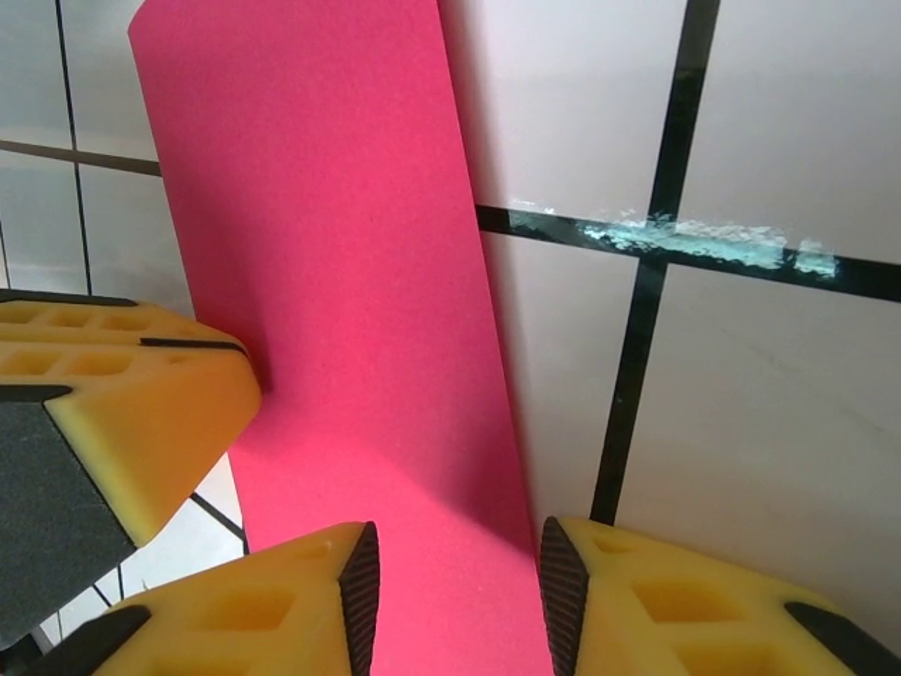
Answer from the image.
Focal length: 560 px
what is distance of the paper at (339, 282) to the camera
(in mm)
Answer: 113 millimeters
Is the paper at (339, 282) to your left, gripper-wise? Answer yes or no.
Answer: yes
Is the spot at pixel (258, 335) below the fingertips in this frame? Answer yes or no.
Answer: no
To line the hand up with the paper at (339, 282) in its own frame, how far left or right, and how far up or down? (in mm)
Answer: 25 millimeters left, then 33 millimeters up
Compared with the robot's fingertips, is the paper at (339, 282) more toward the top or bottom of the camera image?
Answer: top
